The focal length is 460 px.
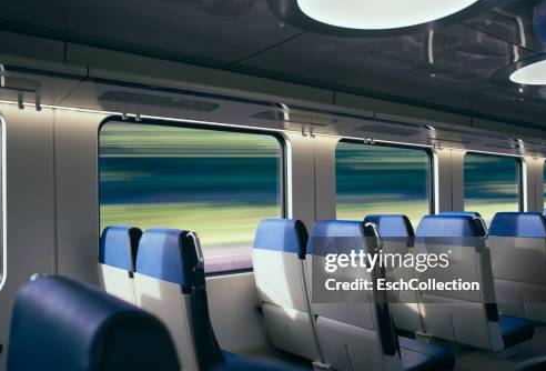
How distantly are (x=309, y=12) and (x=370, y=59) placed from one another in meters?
1.40

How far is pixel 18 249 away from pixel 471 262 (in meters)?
3.41

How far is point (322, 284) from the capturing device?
3.11 m

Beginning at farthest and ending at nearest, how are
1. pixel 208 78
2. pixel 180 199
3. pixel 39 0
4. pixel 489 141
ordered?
pixel 489 141 → pixel 180 199 → pixel 208 78 → pixel 39 0

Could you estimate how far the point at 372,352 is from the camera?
2.80 metres

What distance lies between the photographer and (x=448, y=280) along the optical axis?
154 inches

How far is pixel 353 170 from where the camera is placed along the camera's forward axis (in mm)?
5889

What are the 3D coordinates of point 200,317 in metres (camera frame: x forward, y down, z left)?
(2.18, 0.63, 0.35)

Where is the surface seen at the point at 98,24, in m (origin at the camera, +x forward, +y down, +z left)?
(2.79, -0.99, 1.08)

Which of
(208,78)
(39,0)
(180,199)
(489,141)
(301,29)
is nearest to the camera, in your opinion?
(39,0)

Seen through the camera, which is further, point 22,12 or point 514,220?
point 514,220

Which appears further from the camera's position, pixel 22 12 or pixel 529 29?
pixel 529 29

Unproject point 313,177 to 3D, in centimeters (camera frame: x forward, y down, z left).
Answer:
(504, -9, -44)

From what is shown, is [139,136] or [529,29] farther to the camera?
[139,136]

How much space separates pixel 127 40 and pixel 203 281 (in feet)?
5.98

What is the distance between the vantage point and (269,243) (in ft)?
11.5

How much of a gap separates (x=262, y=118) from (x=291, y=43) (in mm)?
877

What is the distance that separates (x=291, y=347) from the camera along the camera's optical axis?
12.2ft

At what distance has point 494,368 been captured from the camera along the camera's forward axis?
3.81m

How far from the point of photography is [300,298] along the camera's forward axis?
330 centimetres

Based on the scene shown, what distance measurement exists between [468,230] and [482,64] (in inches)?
55.0

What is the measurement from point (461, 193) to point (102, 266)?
18.7ft

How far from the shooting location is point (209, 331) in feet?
7.30
